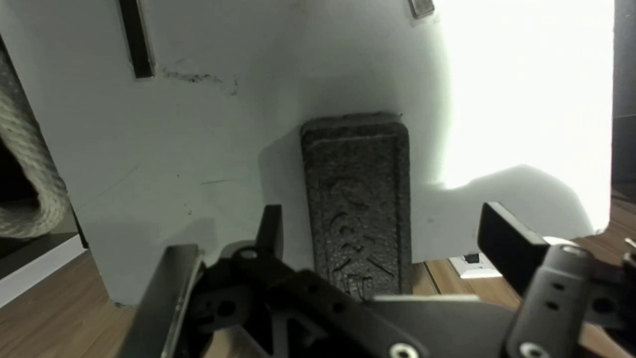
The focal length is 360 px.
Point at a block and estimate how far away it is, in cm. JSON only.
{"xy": [358, 198], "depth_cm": 16.8}
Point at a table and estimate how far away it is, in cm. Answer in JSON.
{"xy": [223, 130], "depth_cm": 20.0}
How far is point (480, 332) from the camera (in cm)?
8.5
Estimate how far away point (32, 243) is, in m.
1.177
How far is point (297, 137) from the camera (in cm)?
19.9
